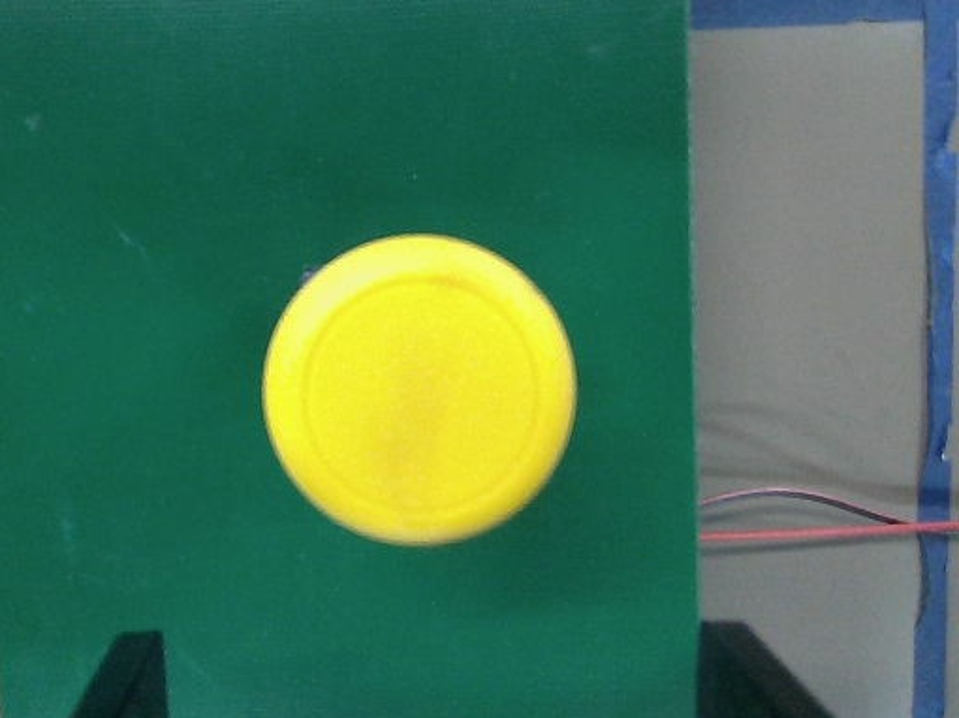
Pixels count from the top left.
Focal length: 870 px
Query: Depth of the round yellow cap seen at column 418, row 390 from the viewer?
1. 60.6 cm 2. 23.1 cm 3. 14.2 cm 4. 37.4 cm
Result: 3. 14.2 cm
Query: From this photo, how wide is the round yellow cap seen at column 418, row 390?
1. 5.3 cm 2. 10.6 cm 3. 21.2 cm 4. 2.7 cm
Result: 1. 5.3 cm
